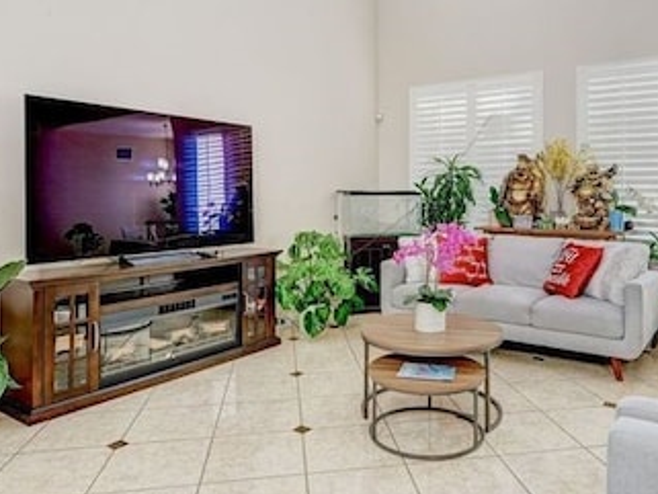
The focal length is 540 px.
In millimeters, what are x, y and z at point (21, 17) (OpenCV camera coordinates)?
(-1772, -1350, 3227)

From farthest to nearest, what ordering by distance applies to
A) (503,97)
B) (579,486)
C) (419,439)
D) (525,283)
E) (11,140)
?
1. (503,97)
2. (525,283)
3. (11,140)
4. (419,439)
5. (579,486)

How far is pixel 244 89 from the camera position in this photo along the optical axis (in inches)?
178

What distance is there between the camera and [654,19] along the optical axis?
13.4ft

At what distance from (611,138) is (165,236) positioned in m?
3.67

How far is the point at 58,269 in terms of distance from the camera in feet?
11.2

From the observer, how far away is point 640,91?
13.8ft

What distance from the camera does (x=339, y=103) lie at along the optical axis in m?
5.44

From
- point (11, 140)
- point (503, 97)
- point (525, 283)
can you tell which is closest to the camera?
point (11, 140)

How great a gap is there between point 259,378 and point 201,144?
65.9 inches

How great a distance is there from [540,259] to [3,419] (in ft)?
11.6

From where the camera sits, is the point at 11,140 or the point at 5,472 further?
the point at 11,140

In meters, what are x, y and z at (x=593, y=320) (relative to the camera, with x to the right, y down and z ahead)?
(1.70, 0.46, 3.40)

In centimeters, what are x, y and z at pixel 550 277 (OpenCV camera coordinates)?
(162, 21, 386)

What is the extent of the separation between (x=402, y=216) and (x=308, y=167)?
1031 mm

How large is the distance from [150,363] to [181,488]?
4.40 ft

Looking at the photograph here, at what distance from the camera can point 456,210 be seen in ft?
16.6

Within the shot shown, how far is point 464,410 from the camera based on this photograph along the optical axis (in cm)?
304

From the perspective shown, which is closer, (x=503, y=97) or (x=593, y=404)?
(x=593, y=404)

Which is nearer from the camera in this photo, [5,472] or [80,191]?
[5,472]

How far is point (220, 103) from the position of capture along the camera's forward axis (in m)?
4.35

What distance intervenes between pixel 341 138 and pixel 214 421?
326 centimetres

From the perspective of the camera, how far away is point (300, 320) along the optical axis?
4566mm
